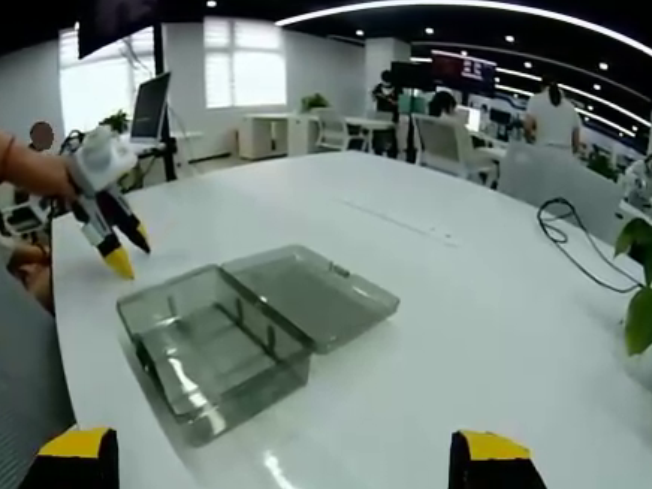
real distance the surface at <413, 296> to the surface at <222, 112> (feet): 17.5
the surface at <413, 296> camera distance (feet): 1.2
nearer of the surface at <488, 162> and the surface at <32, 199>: surface at <32, 199>
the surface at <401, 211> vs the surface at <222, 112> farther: surface at <222, 112>
